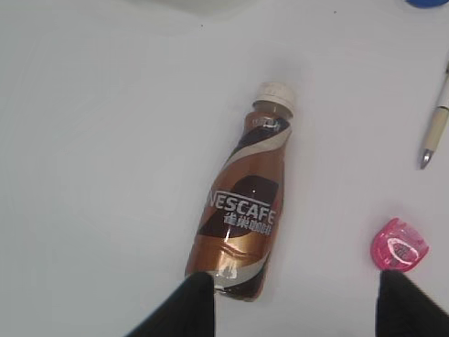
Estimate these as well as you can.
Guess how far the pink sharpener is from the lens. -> It's 34.5 centimeters away.
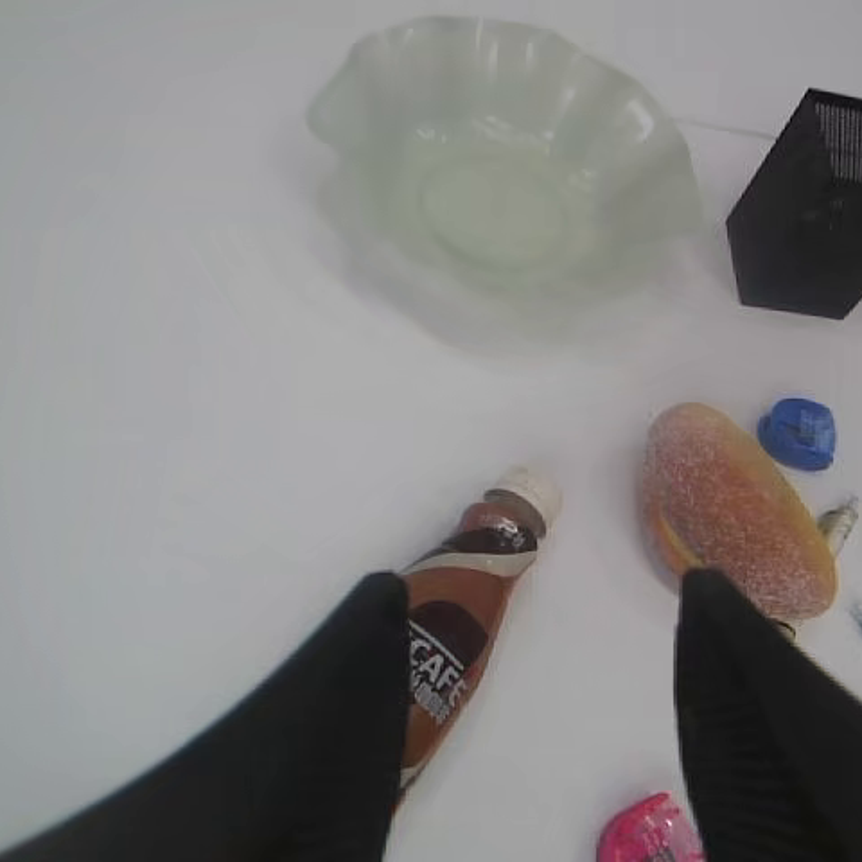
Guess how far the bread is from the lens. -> It's 38.8 centimeters away.
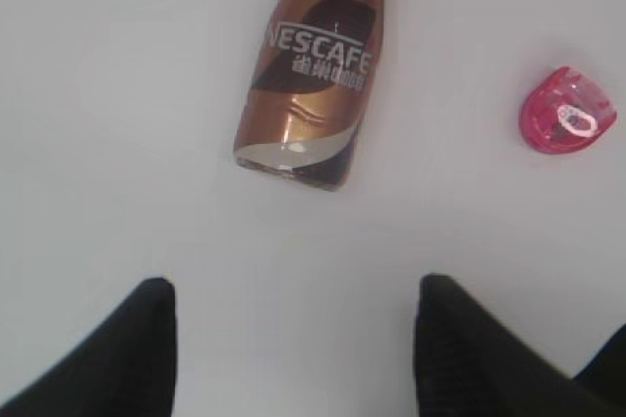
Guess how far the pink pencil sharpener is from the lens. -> It's 31.9 centimeters away.
